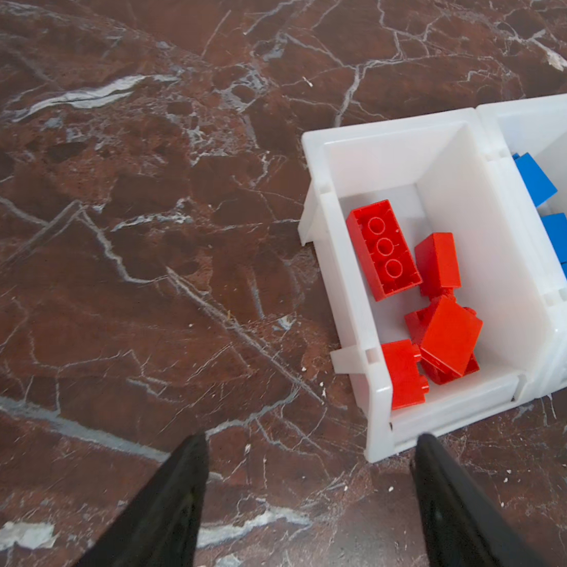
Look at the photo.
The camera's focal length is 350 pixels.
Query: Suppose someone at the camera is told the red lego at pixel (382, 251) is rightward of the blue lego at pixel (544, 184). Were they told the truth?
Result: no
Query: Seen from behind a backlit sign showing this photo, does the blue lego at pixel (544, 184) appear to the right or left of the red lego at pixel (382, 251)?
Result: left
